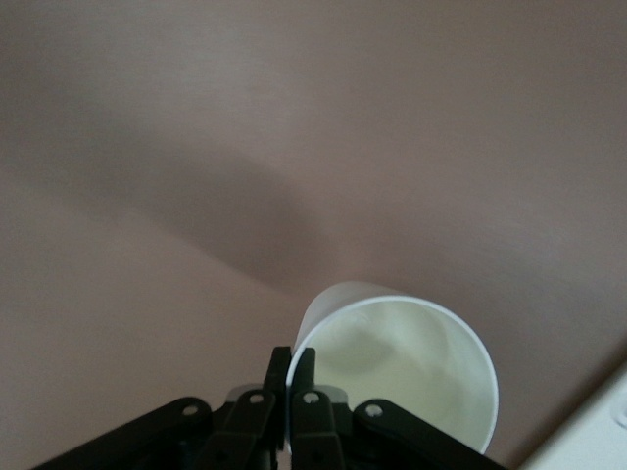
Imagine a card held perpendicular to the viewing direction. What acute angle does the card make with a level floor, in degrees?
12
